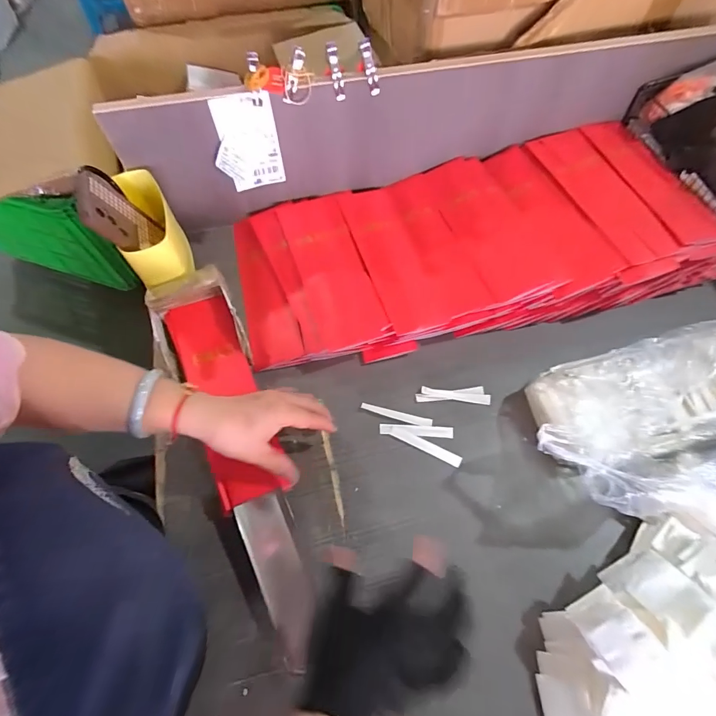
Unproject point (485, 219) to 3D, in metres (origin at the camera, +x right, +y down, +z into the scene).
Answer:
(0.190, -0.206, 0.580)

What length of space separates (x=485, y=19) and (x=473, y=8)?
24 millimetres

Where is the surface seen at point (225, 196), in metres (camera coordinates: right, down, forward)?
(-0.202, -0.245, 0.591)

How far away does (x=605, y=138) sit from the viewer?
24.73 inches

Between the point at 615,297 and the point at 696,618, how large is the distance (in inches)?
15.22

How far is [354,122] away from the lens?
21.67 inches

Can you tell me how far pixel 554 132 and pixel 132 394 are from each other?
72.2cm

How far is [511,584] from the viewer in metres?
0.42

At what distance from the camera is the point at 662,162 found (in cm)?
59.3

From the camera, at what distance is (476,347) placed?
1.811 ft

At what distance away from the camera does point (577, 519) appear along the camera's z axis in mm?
451

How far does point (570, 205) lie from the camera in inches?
22.46

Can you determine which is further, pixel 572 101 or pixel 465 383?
pixel 572 101

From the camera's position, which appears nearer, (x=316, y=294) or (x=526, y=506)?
(x=526, y=506)

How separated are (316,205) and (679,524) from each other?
0.63 meters

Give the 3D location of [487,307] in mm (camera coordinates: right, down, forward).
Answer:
(174, -68, 520)

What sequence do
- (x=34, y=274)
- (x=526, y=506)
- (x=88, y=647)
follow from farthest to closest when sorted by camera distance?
(x=34, y=274) > (x=526, y=506) > (x=88, y=647)

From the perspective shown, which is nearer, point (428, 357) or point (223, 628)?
point (223, 628)

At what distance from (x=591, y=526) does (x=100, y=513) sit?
0.49m

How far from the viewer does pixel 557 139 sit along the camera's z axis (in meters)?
0.63

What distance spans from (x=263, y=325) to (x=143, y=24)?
2.788 feet

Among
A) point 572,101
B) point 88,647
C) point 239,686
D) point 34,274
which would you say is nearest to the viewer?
point 88,647

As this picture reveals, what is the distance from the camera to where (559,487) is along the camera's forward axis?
0.47 m
